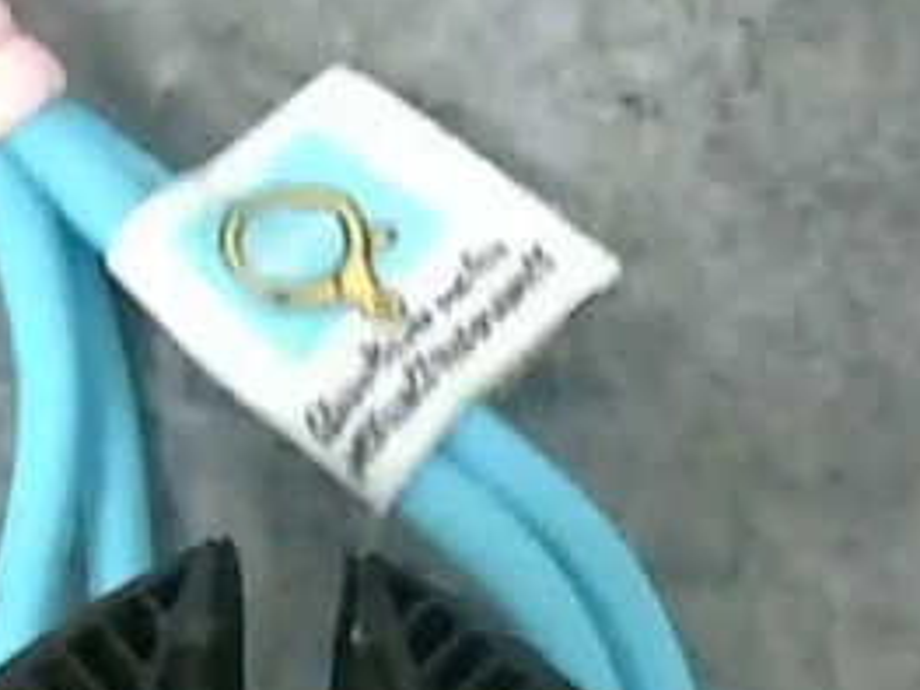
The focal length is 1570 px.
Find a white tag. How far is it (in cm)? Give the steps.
Pixel: (351, 264)
Edge pixels: (239, 145), (484, 390)
Apparent size = √((484 - 239)² + (390 - 145)²) = 346 px
Physical size ≈ 2.9 cm
Distance = focal length · physical size / apparent size = 1570 · 2.9 / 346 = 13.2 cm
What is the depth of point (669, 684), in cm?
12.8
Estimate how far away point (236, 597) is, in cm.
12.8
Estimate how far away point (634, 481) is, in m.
0.138
